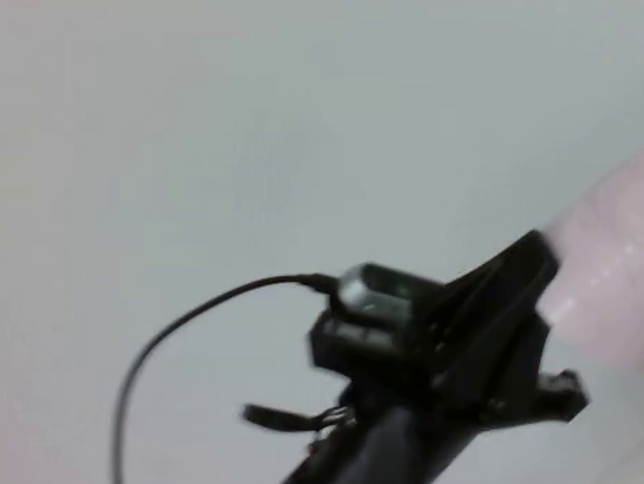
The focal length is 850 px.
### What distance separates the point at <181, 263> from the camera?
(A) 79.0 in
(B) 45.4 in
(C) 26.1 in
(C) 26.1 in

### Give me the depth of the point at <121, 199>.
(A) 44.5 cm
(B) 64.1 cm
(B) 64.1 cm

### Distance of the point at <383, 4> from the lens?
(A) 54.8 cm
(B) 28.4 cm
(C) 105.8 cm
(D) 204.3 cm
(A) 54.8 cm

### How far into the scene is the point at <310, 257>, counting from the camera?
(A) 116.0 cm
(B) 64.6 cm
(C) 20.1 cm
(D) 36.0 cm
(B) 64.6 cm

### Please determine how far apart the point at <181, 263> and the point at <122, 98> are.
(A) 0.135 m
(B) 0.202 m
(A) 0.135 m

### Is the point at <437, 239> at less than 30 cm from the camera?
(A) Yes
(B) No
(B) No

